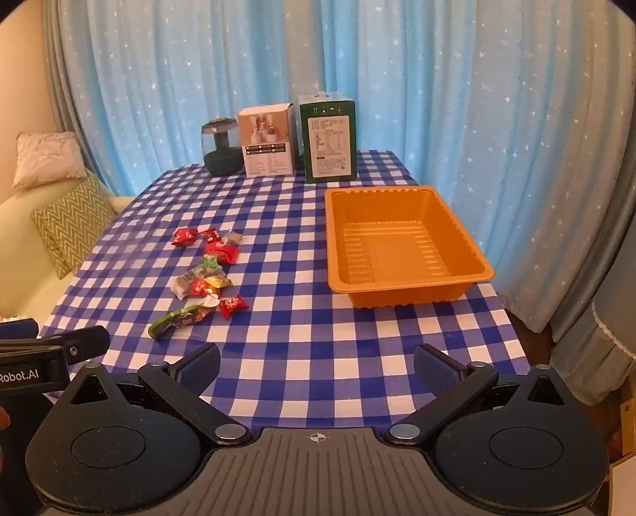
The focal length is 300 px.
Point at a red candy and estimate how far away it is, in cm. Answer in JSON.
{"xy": [230, 305], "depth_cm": 39.1}
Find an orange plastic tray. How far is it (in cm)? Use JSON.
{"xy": [398, 246], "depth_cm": 49.2}
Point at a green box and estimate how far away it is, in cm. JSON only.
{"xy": [328, 115], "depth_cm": 59.3}
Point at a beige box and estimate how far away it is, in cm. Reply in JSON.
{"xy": [266, 128], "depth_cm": 68.4}
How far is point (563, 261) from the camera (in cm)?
90.5
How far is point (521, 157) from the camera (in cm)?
77.5
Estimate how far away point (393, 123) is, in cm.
83.6
